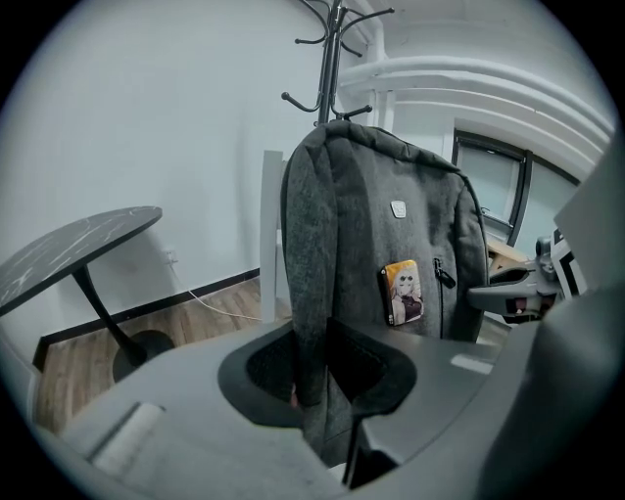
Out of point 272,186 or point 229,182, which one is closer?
point 272,186

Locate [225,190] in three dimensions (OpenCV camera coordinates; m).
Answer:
(-0.574, -0.395, 0.857)

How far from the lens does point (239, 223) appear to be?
1015 millimetres

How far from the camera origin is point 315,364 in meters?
0.084

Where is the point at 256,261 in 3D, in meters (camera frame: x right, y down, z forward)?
(-0.490, 0.103, 1.238)

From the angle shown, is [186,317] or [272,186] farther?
[186,317]

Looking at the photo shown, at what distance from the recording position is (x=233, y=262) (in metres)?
1.088

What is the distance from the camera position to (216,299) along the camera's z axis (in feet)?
3.153

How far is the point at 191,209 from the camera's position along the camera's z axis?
744mm

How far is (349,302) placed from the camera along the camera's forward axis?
0.129 meters

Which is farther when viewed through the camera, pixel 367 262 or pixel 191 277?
pixel 191 277

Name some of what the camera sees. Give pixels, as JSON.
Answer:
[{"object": "white post", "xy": [270, 235]}]

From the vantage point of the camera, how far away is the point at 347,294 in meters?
0.130

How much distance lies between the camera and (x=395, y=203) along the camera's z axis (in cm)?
15.3

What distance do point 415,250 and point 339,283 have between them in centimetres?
10.3

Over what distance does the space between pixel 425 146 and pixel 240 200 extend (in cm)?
180.7

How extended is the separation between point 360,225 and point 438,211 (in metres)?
0.126

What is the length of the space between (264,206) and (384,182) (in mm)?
158
